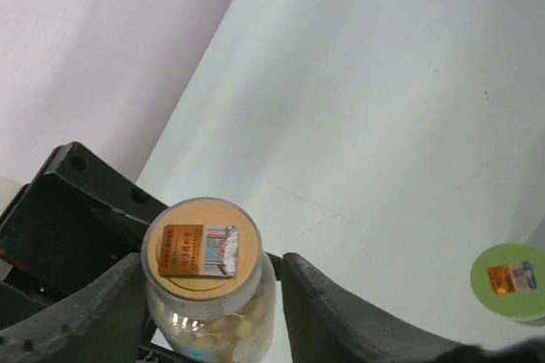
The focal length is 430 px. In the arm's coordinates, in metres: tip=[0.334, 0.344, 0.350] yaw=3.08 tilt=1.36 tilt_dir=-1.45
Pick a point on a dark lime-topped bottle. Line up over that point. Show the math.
Dark lime-topped bottle: at (517, 282)
Spot straight below the gripper: (455, 341)
Offset right in the image ≈ 0.067 m
Offset up in the image ≈ 0.023 m
Image right, in the arm's axes = (cos(yaw), sin(yaw)) = (cos(3.08), sin(3.08)) = (-0.998, 0.062)
Image up, in the arm's axes = (-sin(yaw), cos(yaw)) = (-0.062, -0.998)
Move = offset right * image right + offset up * image up = 0.067 * (-0.998, 0.062) + 0.023 * (-0.062, -0.998) = (-0.068, -0.019) m
New position = tip + move = (0.334, 0.344) + (-0.068, -0.019) = (0.266, 0.325) m
Distance to move = sqrt((-0.068)^2 + (-0.019)^2) = 0.071 m
Lined up before moving (within 0.02 m)? 0.071 >= 0.02, so no
